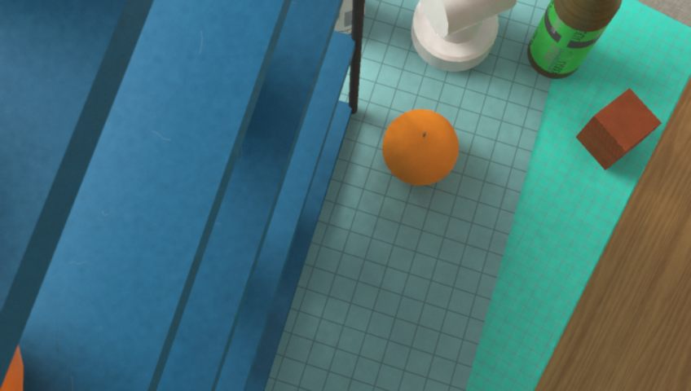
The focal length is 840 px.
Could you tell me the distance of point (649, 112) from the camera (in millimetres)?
868

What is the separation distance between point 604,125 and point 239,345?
44.2 centimetres

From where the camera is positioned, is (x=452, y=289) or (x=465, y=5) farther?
(x=452, y=289)

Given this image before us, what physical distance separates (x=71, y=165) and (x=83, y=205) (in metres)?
0.172

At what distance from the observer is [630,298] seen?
5.091 feet

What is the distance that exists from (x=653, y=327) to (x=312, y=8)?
1187 millimetres

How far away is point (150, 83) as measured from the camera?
38.1 cm

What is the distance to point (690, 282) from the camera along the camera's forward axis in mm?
1561

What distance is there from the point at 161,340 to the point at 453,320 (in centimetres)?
56.4

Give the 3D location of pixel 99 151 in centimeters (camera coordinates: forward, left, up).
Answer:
(37.2, 10.9, 1.9)

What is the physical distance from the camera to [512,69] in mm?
951

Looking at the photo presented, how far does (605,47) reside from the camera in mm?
961

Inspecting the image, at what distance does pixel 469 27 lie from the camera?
885mm

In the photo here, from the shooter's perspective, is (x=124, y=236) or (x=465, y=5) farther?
(x=465, y=5)

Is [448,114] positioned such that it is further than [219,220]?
Yes

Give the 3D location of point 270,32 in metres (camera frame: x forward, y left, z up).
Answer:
(0.388, 0.035, 0.076)

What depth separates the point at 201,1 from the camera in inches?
15.41
